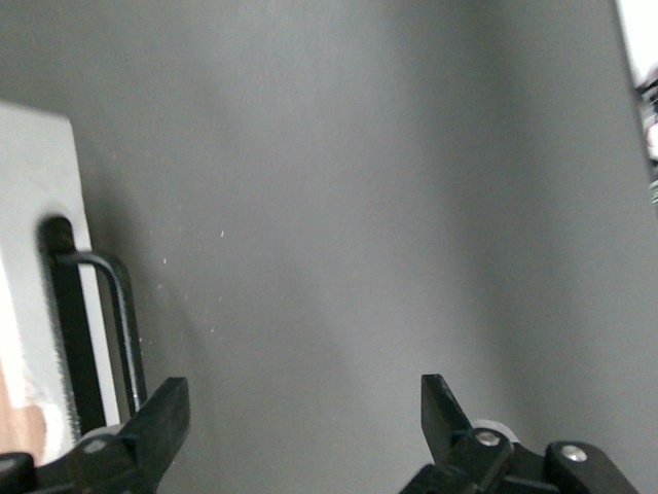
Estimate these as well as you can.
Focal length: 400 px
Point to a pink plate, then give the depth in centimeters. I don't see the pink plate anywhere in the frame.
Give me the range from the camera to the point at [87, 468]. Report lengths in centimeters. 9.6 centimetres
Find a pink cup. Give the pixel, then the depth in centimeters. This photo doesn't show any pink cup.
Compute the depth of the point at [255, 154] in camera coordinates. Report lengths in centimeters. 36.2 centimetres
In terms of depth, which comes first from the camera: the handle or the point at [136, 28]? The handle
